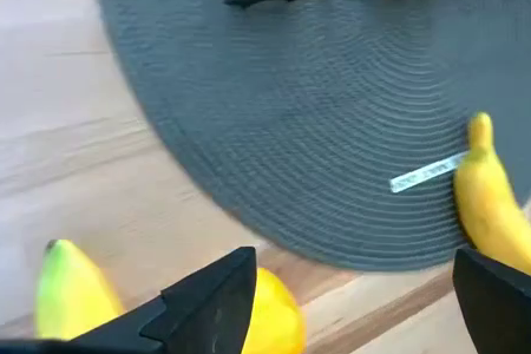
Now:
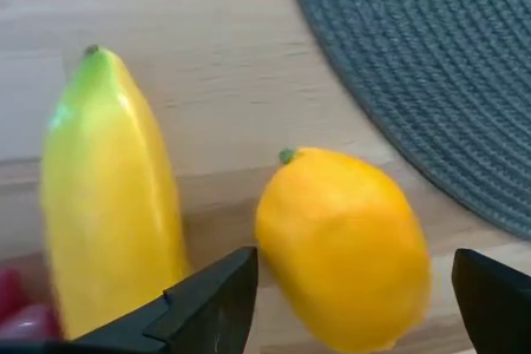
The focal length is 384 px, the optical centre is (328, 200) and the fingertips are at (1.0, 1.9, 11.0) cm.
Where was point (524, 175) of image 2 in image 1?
[356, 231]
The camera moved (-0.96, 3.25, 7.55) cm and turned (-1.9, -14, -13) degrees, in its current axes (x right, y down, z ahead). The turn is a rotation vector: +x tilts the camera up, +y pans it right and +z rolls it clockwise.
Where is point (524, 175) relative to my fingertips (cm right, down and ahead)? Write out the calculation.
Match in image 1: (356, 231)
Lens distortion: small
With the camera's turn undone = (356, 231) rotated by (1.9, 14, 13) degrees = (446, 236)
Parallax in x = 446 - 524 = -78 px
Pixels from centre = 446 - 328 = 118 px
Depth = (focal length * move right - pixels from centre * move ahead) / parallax = (384 * (-0.96) - 118 * 7.55) / (-78) = (-368.64 - 890.9) / (-78) = -1259.54 / (-78) = 16.1 cm
Right of the camera = (x - centre x) * depth / focal length = (524 - 328) * 16.1 / 384 = 8.2 cm
Down from the camera = (y - centre y) * depth / focal length = (175 - 200) * 16.1 / 384 = -1.0 cm
From the fingertips = (right, down, depth) - fingertips = (8.2, -1.0, 16.1) - (1.0, 1.9, 11.0) = (7.2, -2.9, 5.1) cm
Would closing now pinch that exact spot? no
